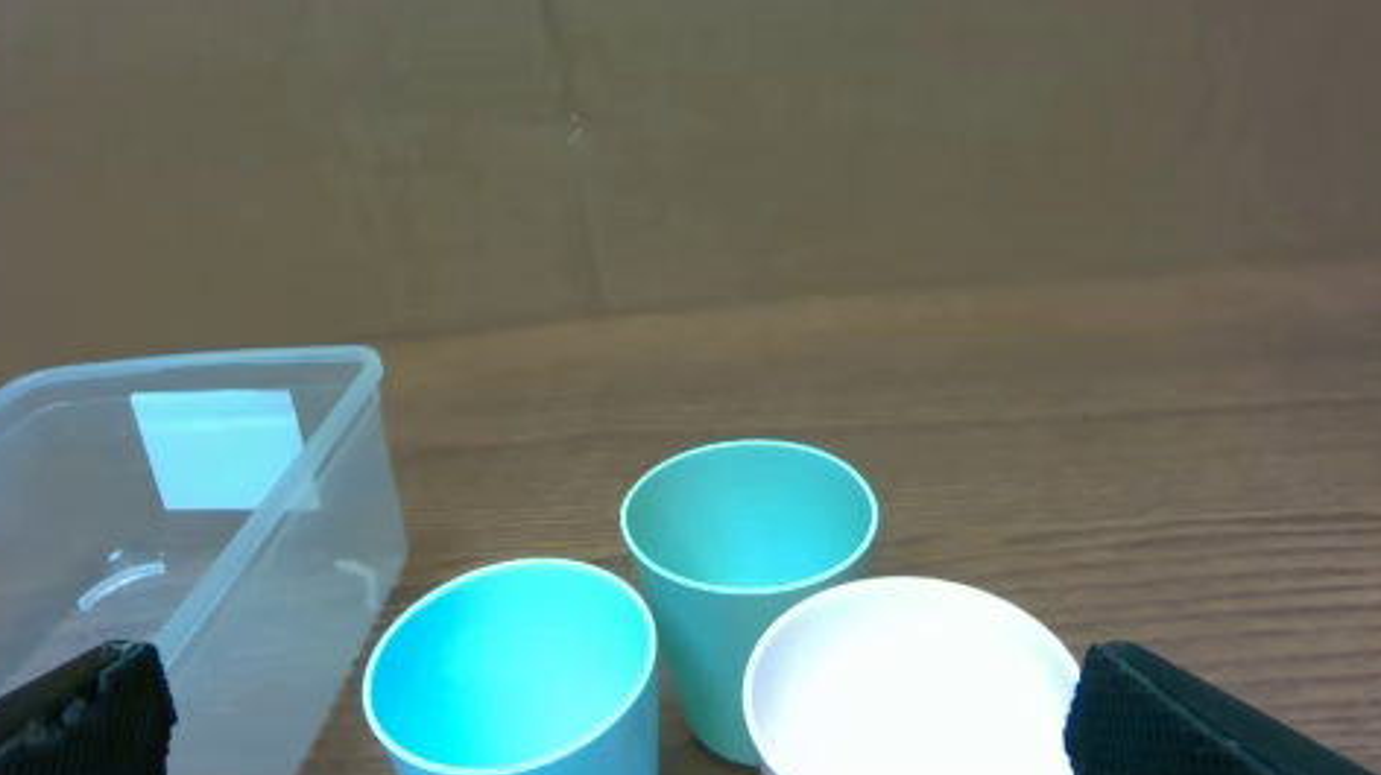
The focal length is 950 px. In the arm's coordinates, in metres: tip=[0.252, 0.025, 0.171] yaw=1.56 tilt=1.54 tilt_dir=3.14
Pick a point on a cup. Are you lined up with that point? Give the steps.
Cup: pixel (753, 513)
Where the gripper would land if it went straight down: below the picture
Error right in the picture: about 0.031 m
Error up in the picture: about 0.200 m
Picture right, in the arm's axes = (cos(yaw), sin(yaw)) = (cos(1.56), sin(1.56)) = (0.011, 1.000)
Picture up, in the arm's axes = (-sin(yaw), cos(yaw)) = (-1.000, 0.011)
Move = error right * picture right + error up * picture up = 0.031 * (0.011, 1.000) + 0.200 * (-1.000, 0.011) = (-0.200, 0.033) m
Goal = tip + move = (0.252, 0.025) + (-0.200, 0.033) = (0.052, 0.058) m
Length of the move = sqrt((-0.200)^2 + 0.033^2) = 0.203 m
Lined up (within 0.02 m)? 0.203 >= 0.02, so no
